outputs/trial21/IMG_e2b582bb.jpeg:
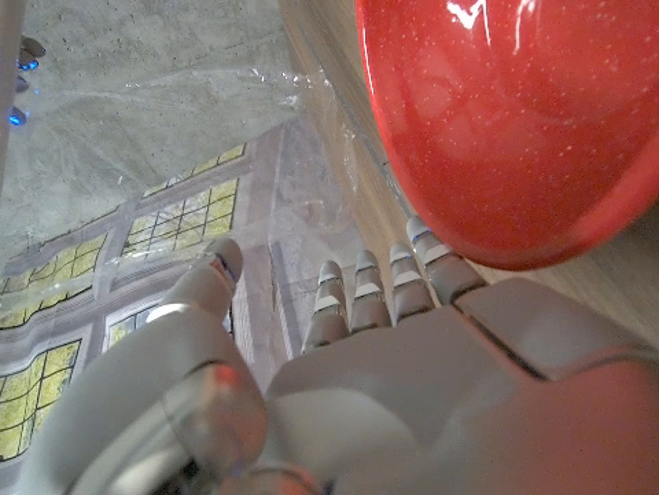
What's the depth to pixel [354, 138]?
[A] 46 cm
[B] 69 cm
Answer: [A] 46 cm
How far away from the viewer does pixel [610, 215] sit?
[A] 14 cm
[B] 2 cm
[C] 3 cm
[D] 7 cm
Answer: [D] 7 cm
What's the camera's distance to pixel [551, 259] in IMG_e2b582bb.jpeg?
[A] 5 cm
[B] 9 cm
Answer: [B] 9 cm
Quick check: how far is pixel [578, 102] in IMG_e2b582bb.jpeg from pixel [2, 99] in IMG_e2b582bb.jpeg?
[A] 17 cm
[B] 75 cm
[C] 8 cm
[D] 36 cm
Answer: [D] 36 cm
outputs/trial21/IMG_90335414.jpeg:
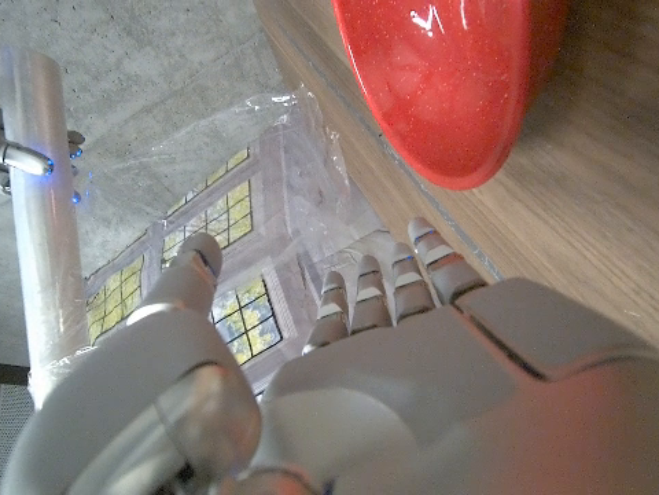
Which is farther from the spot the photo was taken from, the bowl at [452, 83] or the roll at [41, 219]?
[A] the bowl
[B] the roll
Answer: [B] the roll
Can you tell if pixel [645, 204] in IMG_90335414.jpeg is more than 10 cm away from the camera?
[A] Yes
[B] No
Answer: [A] Yes
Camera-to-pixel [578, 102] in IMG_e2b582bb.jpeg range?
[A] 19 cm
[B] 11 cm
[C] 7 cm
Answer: [B] 11 cm
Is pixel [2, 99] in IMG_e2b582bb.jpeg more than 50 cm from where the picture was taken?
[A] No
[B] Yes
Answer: [A] No
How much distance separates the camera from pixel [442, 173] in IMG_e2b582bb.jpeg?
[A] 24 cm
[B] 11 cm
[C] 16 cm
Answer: [C] 16 cm
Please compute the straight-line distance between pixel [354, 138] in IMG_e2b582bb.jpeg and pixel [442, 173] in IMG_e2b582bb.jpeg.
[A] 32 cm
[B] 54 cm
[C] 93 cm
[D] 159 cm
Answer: [A] 32 cm
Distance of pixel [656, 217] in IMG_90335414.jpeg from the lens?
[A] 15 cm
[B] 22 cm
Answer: [A] 15 cm
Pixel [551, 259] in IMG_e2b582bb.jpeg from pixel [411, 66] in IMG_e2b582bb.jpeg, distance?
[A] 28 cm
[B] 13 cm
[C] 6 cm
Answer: [B] 13 cm
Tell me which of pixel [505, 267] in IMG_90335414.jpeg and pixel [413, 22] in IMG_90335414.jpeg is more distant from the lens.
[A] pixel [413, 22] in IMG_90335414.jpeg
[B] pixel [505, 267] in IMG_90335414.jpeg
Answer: [B] pixel [505, 267] in IMG_90335414.jpeg
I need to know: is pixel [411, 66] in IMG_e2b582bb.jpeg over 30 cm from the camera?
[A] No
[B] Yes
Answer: [A] No
